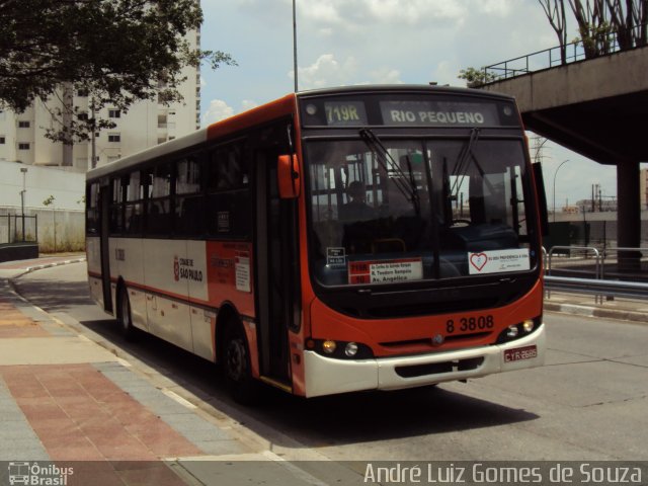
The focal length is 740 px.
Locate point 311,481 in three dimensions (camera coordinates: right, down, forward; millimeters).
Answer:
(-88, 1656, 5117)

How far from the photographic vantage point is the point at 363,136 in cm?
638

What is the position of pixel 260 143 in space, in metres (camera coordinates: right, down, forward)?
(-0.61, -0.96, 7.06)

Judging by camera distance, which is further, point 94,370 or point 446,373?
point 94,370

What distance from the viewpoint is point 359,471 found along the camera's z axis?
5.48 metres

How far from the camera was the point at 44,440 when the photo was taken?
579 centimetres

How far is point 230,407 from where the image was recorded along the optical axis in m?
7.69

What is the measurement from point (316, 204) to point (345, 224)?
306mm

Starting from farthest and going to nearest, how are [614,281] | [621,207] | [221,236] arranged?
[621,207], [614,281], [221,236]

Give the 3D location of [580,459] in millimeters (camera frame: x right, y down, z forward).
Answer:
(1966, 1656, 5645)

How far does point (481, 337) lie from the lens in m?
6.61

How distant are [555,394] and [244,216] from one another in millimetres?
3835

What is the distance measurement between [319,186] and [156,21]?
16088 mm

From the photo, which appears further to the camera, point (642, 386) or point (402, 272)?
point (642, 386)

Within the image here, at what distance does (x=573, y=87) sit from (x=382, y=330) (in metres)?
21.2

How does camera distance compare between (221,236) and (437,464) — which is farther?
(221,236)

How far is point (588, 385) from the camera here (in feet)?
27.5

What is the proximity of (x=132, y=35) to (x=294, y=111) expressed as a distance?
1455cm

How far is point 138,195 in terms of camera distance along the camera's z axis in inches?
445

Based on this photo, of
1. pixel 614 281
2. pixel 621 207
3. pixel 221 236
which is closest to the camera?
pixel 221 236

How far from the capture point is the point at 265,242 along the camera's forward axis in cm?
713

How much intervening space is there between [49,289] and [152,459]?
19730mm

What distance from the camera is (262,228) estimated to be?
281 inches
